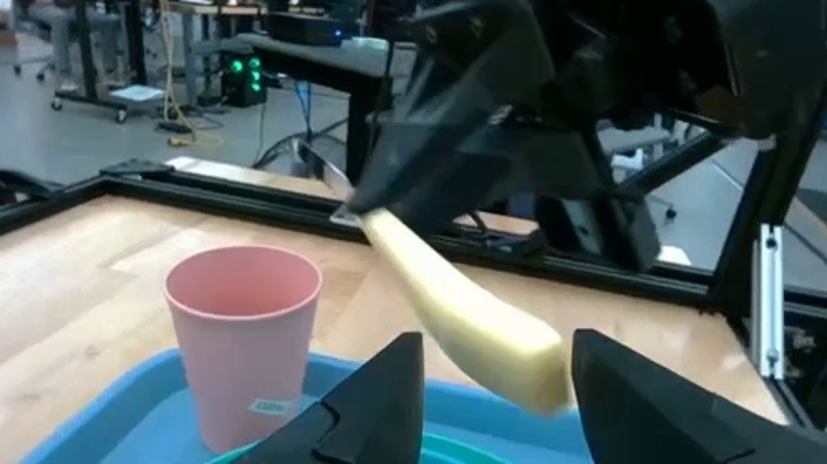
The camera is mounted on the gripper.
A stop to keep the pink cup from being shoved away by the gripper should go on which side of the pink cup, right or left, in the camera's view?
left
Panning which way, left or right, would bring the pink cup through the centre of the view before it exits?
left
